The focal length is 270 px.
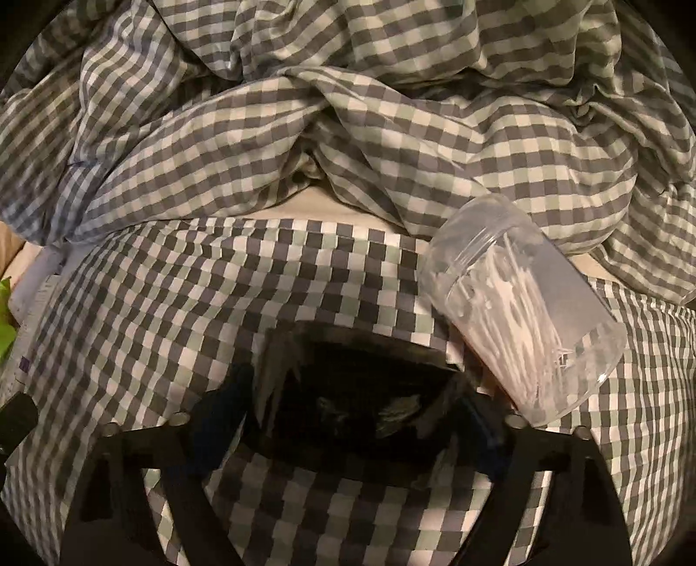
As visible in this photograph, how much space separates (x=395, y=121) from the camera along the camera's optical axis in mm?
124

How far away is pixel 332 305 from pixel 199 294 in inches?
3.19

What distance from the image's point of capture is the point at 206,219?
0.571ft

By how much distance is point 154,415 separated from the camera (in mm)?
100

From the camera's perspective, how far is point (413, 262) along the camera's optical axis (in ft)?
0.484

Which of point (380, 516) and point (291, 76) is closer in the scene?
point (380, 516)

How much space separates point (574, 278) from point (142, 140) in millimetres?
288

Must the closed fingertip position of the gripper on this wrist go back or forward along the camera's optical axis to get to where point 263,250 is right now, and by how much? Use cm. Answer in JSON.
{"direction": "forward", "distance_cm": 2.7}

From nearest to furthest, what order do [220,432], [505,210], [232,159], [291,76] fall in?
1. [220,432]
2. [505,210]
3. [291,76]
4. [232,159]

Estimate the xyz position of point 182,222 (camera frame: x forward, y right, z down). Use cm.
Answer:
(17.2, -12.6, -5.3)

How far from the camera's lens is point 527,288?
0.310 ft

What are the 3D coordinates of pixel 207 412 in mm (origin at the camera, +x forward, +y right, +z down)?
(72, -46, 39)

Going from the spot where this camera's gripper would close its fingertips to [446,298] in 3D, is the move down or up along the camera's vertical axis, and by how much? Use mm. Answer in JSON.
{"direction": "up", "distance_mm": 34}

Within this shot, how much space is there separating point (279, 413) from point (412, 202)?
0.122 meters

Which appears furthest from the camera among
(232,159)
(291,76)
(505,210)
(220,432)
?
(232,159)

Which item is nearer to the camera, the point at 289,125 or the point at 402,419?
the point at 402,419

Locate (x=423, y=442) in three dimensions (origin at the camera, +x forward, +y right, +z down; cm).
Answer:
(8.6, 2.7, 5.5)

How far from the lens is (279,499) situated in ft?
0.265

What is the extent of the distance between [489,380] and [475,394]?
0.026 m

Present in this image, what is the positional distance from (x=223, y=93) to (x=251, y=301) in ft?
0.467

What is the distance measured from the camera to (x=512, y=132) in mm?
119

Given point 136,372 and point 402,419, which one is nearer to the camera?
point 402,419

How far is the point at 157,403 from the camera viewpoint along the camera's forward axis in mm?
104

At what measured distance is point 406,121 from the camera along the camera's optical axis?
125 mm

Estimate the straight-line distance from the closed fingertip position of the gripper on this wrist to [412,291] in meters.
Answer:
0.049

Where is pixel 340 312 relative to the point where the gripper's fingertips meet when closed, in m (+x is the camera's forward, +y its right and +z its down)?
(0.001, -0.005, -0.027)

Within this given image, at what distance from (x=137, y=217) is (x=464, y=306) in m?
0.230
